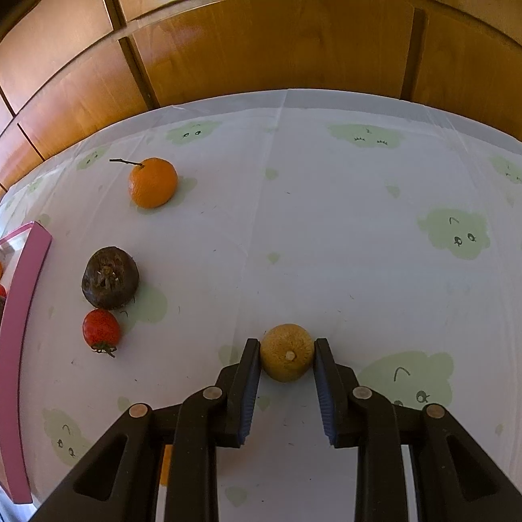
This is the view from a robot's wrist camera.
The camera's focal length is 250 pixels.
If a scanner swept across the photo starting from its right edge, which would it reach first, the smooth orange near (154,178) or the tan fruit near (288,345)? the tan fruit
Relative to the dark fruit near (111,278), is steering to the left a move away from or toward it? toward
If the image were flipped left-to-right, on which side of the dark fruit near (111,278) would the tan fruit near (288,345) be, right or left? left
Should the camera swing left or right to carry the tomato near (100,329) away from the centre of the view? right
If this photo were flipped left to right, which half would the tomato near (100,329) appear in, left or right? right
